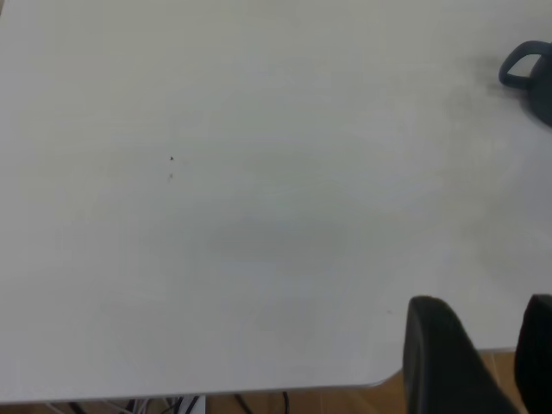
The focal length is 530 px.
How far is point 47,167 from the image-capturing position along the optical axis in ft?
1.791

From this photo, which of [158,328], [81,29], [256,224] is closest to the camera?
[158,328]

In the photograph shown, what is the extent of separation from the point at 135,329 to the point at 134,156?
0.181 metres

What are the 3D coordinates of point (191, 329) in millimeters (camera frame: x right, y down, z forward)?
(-81, 104, 474)

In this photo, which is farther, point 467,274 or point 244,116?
point 244,116

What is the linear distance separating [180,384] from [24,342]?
145mm

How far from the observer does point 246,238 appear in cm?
51.0

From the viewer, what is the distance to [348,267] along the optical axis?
19.53 inches

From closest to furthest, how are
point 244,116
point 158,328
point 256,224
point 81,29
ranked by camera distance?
1. point 158,328
2. point 256,224
3. point 244,116
4. point 81,29

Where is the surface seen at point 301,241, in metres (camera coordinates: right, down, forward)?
(0.019, 0.028, 0.508)

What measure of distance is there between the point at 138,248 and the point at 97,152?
12.1 centimetres

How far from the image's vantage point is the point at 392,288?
1.598 ft

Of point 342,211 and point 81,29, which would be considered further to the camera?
point 81,29

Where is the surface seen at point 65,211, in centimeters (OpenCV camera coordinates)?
(-21.3, -0.2, 52.4)

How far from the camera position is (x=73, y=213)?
52.3 cm

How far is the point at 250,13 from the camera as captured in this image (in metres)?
0.631

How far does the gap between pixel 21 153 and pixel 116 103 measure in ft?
0.360

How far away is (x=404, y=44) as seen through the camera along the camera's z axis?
60.8 cm

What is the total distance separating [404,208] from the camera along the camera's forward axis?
52.1 cm

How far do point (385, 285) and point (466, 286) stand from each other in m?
0.073

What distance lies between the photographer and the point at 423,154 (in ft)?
1.792

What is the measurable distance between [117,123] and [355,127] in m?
0.254
